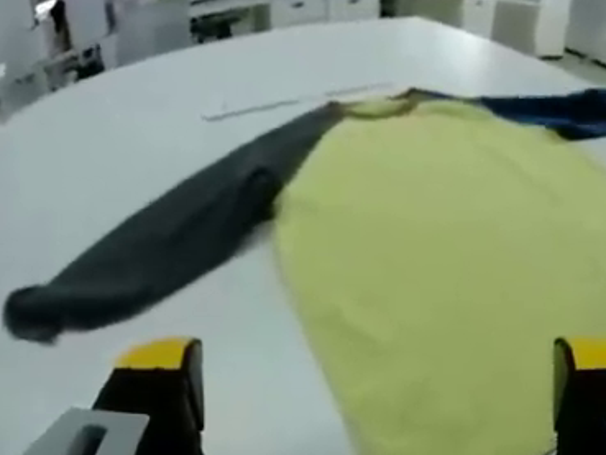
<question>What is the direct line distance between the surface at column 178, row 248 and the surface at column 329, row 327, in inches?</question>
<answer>5.4 inches</answer>
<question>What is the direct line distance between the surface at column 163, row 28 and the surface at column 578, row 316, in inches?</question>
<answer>75.8 inches</answer>
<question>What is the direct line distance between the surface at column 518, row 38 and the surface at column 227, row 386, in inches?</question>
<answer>176.9 inches</answer>
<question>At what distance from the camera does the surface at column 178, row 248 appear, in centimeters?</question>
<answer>26.7 centimeters from the camera.</answer>
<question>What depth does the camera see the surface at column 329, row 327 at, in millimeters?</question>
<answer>The surface at column 329, row 327 sits about 206 millimeters away.</answer>
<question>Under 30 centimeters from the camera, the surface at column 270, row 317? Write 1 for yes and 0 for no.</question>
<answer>1</answer>
